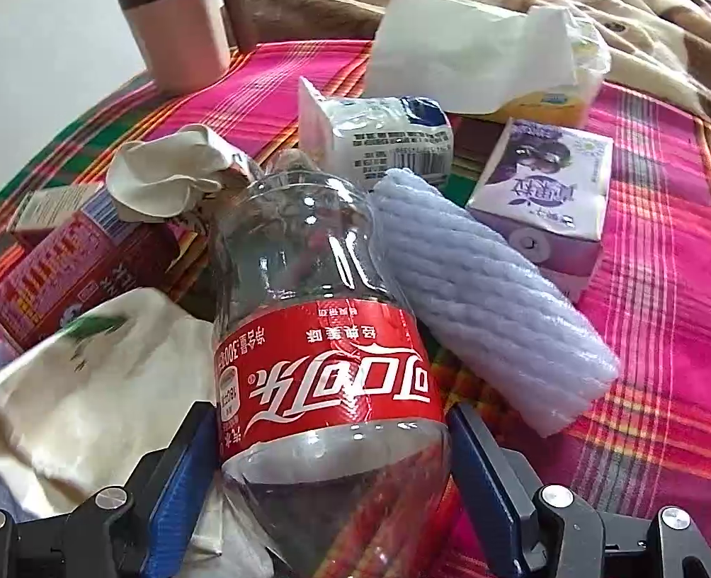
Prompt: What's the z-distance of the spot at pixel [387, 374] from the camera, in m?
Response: Roughly 0.099 m

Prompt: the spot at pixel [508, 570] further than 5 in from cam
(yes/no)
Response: No

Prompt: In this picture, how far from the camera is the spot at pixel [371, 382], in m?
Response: Roughly 0.097 m

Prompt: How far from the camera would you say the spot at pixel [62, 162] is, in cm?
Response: Roughly 29.0 cm

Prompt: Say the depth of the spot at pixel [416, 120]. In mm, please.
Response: Roughly 177 mm

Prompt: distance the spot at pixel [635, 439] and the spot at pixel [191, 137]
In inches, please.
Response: Roughly 7.3 in

